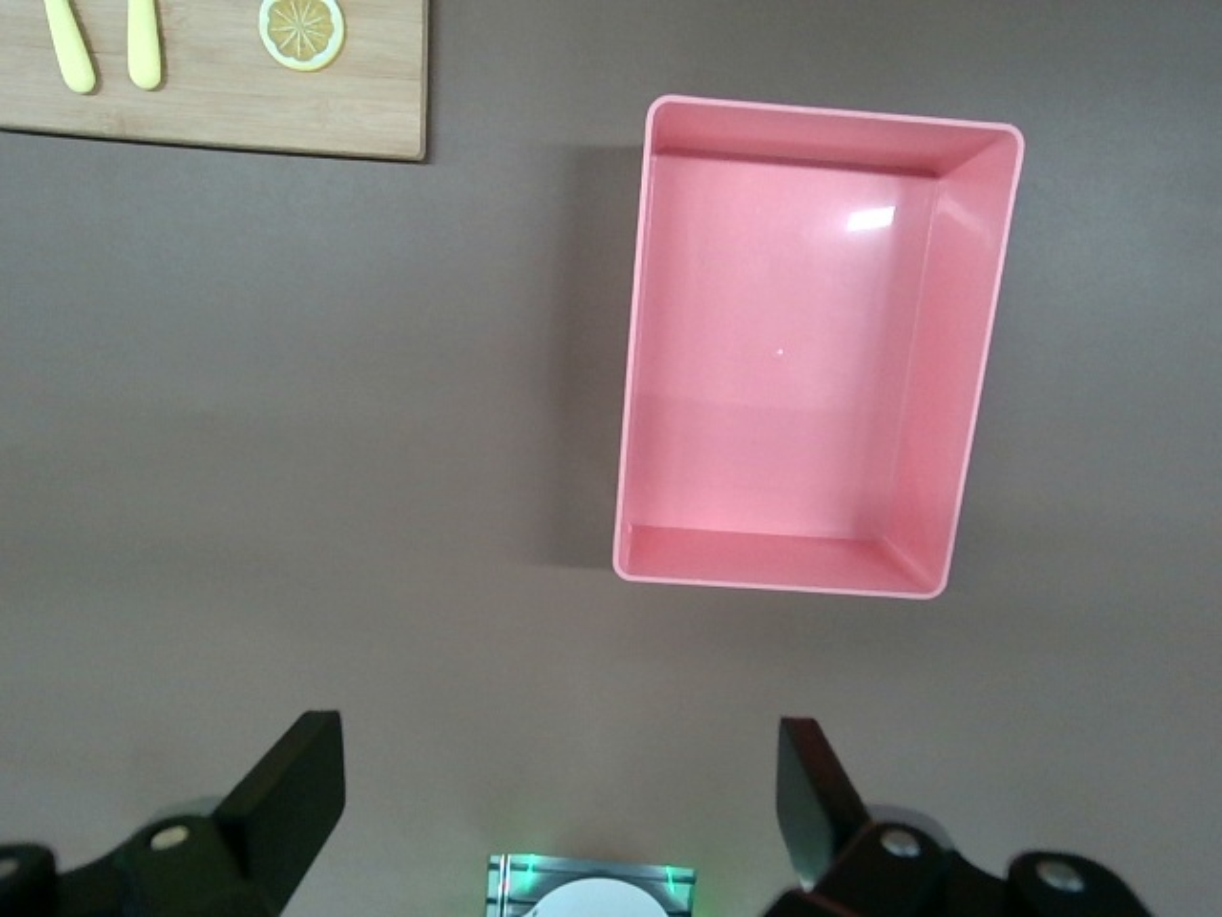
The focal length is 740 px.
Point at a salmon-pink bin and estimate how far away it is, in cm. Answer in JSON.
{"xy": [783, 344], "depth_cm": 58.0}
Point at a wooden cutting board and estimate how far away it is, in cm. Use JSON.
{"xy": [210, 96], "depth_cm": 52.7}
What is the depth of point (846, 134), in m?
0.480
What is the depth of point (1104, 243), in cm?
55.4
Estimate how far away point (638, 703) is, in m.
0.646
